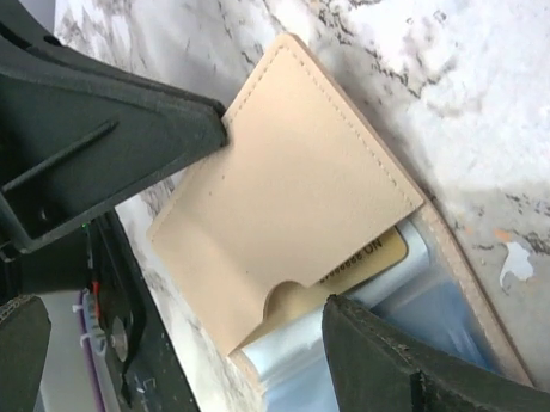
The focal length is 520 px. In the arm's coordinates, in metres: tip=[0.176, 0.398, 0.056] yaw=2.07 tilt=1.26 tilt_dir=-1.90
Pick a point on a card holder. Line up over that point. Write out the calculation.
Card holder: pixel (281, 208)
Where the gripper would land: (264, 297)
Error right in the image ≈ 0.009 m
Error up in the image ≈ 0.028 m
Image right, in the arm's axes = (cos(yaw), sin(yaw)) = (cos(2.07), sin(2.07)) = (-0.479, 0.878)
Image up, in the arm's axes = (-sin(yaw), cos(yaw)) = (-0.878, -0.479)
Move = error right · image right + error up · image up = 0.009 · (-0.479, 0.878) + 0.028 · (-0.878, -0.479) = (-0.029, -0.006) m
Goal = tip + move = (0.176, 0.398) + (-0.029, -0.006) = (0.147, 0.392) m
Distance to move = √((-0.029)² + (-0.006)²) = 0.030 m
Lined up to begin with (within 0.02 m)? 0.030 ≥ 0.02, so no
